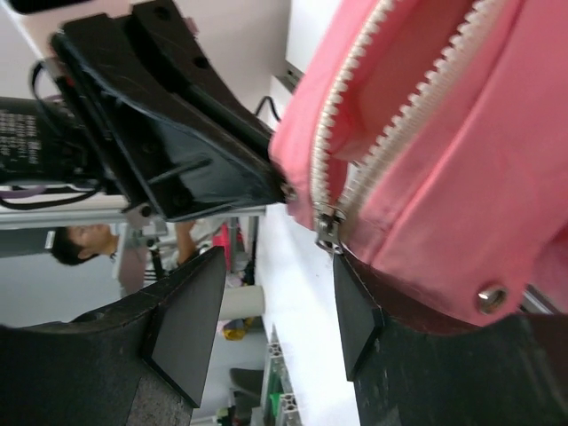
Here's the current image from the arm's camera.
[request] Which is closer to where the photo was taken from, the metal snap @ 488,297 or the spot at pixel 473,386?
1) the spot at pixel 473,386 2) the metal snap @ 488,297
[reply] 1
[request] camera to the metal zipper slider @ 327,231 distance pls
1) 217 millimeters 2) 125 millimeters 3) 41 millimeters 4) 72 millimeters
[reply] 2
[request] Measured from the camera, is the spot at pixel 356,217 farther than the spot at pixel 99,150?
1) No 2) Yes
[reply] 1
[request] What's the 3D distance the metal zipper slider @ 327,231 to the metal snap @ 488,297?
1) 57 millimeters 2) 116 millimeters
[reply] 1
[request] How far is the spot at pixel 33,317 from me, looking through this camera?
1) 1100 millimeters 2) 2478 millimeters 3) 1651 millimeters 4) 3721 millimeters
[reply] 2
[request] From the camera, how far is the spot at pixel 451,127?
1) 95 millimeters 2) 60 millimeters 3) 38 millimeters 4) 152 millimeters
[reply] 1
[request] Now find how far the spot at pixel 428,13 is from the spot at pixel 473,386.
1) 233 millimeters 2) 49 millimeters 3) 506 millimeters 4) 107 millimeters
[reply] 4
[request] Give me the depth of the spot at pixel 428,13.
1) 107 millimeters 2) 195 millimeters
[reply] 1
